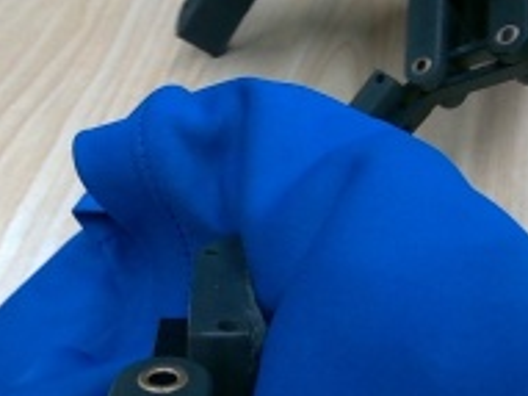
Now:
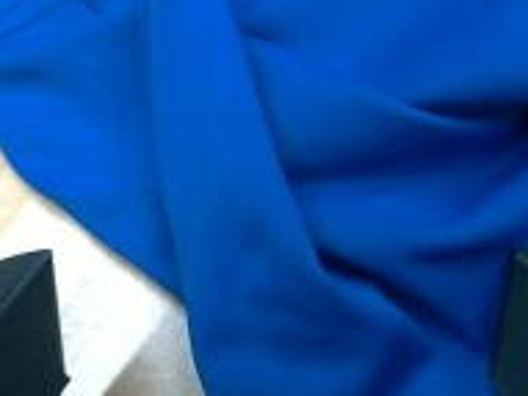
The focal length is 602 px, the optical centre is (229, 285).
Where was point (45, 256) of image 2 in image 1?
on the gripper
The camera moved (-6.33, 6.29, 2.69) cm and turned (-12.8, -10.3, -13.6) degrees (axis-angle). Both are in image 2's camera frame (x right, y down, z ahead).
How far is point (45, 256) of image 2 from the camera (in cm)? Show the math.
In image 1: it moves with the camera, so can't triangulate
Depth by eye ~ 9.1 cm
